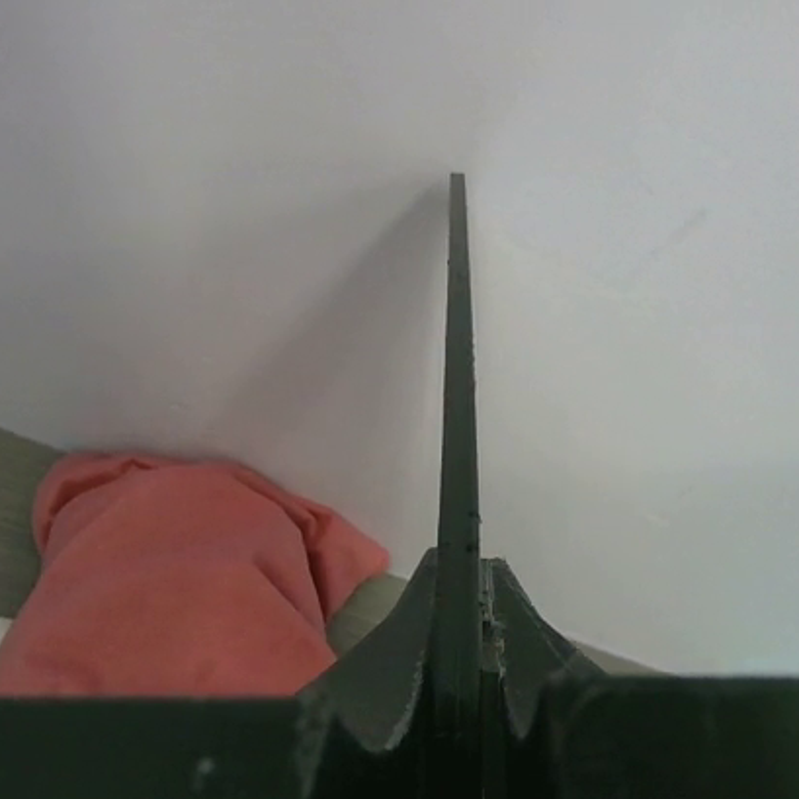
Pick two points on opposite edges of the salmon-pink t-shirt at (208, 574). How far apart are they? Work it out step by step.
True span ≈ 24.5 cm
Opposite edges: (40, 574), (387, 574)
Apparent span = 387 - 40 = 347 px
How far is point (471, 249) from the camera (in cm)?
35.1
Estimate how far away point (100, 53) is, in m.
0.301
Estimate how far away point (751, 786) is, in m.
0.032
